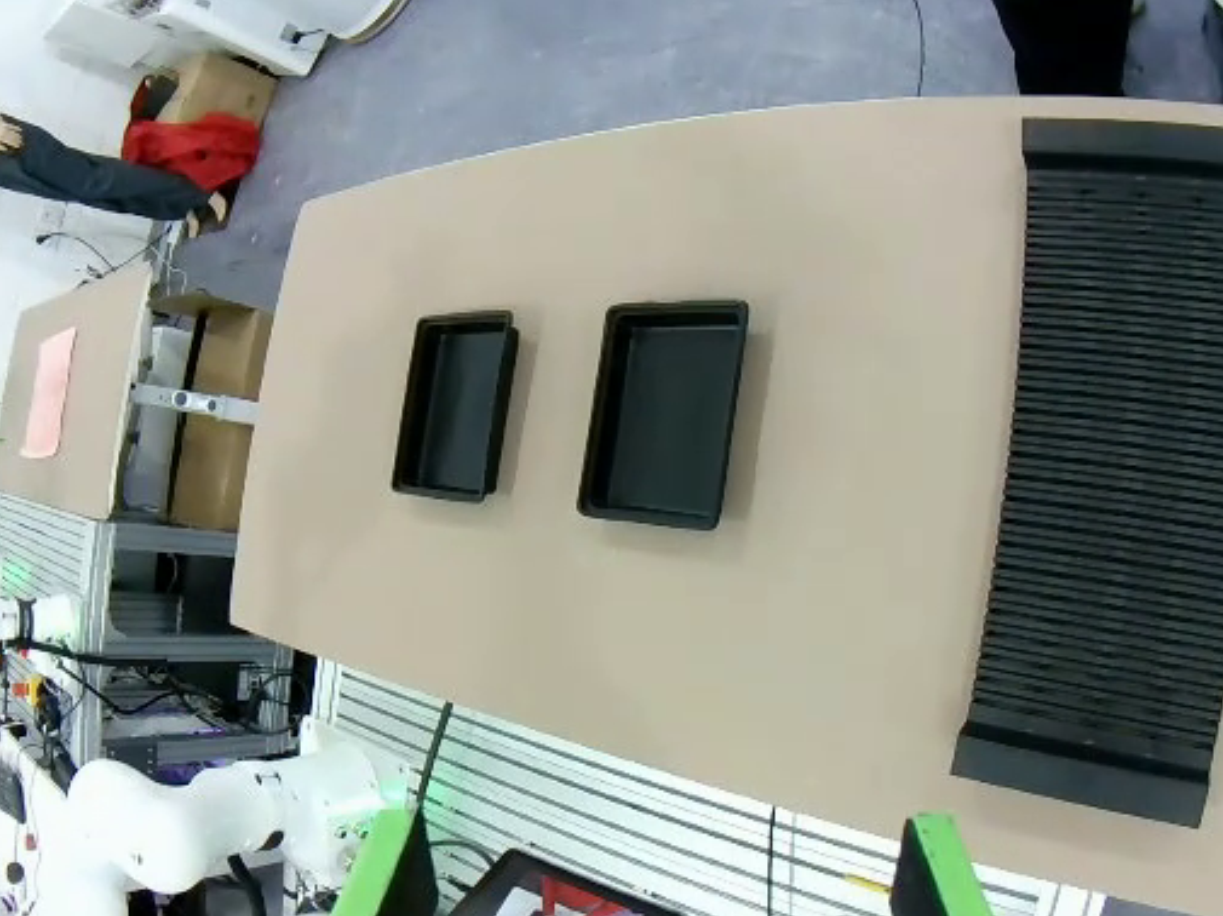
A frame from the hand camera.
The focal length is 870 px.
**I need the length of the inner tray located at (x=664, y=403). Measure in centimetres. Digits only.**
19.0

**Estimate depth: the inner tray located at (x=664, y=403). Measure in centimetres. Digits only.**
74.5

